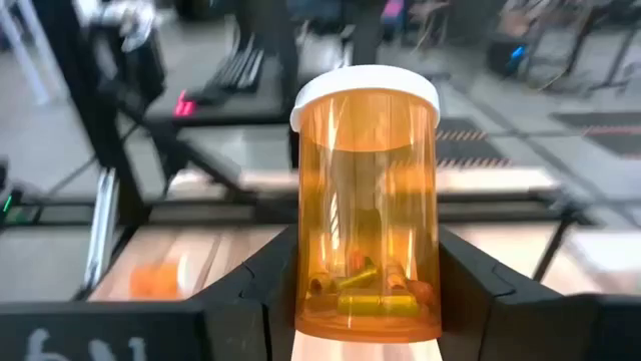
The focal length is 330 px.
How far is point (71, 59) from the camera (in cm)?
38.3
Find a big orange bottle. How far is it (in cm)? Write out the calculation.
Pixel: (366, 109)
Edge pixels: (363, 65), (367, 341)
Size in the image = sqrt((367 - 363)^2 + (341 - 65)^2) = 276 px
Physical size: about 7.1 cm
Distance = focal length * physical size / size in the image = 330 * 7.1 / 276 = 8.5 cm
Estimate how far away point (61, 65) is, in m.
0.39
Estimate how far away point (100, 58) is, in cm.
39.6
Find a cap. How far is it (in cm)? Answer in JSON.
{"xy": [362, 76], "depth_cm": 8.9}
